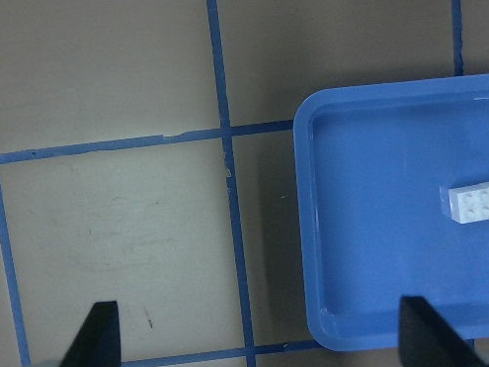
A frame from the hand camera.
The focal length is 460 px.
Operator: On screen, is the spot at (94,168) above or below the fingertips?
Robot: above
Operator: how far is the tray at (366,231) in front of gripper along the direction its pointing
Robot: 31.5 centimeters
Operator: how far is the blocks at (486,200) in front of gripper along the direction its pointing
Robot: 29.9 centimeters
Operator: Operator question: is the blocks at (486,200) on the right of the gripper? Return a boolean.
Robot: true
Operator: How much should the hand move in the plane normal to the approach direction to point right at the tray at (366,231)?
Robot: right by 13.9 centimeters; down by 7.0 centimeters
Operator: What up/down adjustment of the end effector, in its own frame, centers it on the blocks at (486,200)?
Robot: down by 3.2 centimeters
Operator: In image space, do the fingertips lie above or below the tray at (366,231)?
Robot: below
